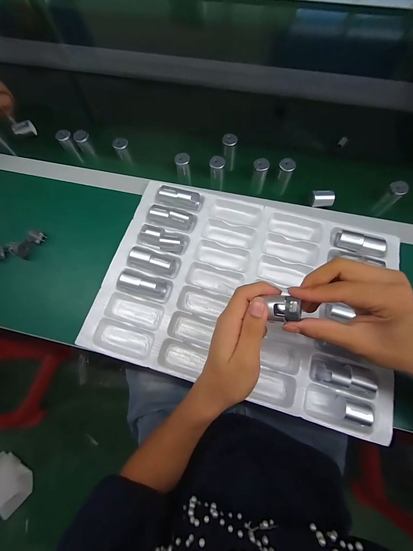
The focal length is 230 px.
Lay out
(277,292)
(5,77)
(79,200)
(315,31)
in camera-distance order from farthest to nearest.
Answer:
(315,31)
(5,77)
(79,200)
(277,292)

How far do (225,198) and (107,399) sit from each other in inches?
40.40

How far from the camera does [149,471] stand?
0.29 m

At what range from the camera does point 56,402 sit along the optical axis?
0.97 m

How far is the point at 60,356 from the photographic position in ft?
3.24

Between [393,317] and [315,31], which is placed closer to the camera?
[393,317]

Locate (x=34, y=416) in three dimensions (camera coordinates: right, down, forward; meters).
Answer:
(-0.677, 0.556, 0.927)

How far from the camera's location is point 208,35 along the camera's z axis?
1.66 metres

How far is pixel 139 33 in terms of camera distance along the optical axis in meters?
1.51

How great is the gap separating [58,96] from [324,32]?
73.84 inches

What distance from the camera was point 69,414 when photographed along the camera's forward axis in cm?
97.9

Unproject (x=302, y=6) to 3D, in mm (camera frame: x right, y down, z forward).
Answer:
(678, -1903, 1665)

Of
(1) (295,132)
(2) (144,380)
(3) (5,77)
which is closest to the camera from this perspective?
(2) (144,380)

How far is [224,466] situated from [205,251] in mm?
362

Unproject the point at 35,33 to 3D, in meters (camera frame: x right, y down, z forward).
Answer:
(-0.992, -1.403, 1.378)

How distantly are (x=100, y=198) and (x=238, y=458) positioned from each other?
0.64 metres

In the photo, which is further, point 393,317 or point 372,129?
point 372,129

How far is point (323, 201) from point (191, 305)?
0.999ft

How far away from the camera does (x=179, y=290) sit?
0.38 metres

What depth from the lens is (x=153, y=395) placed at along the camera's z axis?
511 millimetres

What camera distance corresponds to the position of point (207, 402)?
250 millimetres

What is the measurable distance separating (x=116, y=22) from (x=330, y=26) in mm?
1460

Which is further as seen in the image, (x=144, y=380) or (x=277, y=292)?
(x=144, y=380)
